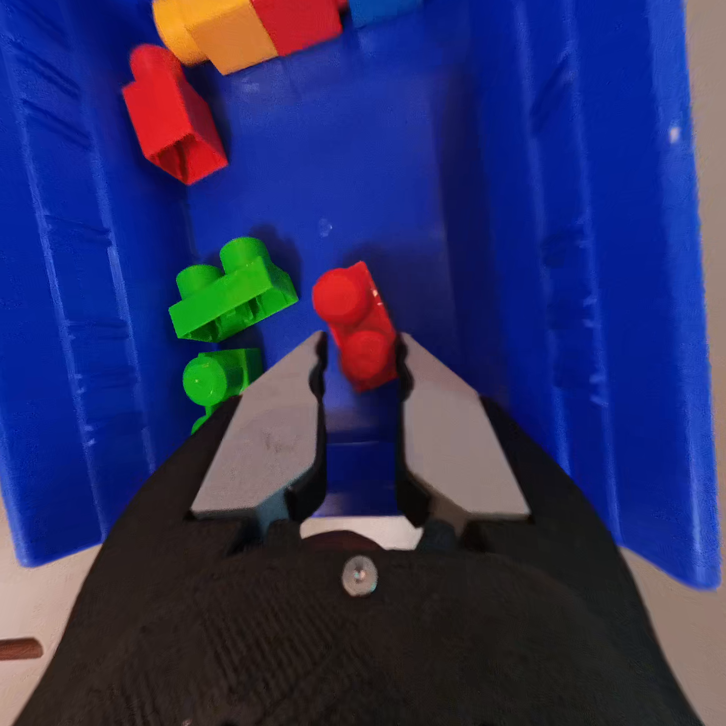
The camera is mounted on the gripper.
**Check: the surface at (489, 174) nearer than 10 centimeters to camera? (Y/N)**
N

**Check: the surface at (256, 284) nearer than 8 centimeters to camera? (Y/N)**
N

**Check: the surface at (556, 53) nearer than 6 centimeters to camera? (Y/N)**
N

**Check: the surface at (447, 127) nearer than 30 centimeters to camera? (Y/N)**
Y

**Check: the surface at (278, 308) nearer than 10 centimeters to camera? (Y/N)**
N

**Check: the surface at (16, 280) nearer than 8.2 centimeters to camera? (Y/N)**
N

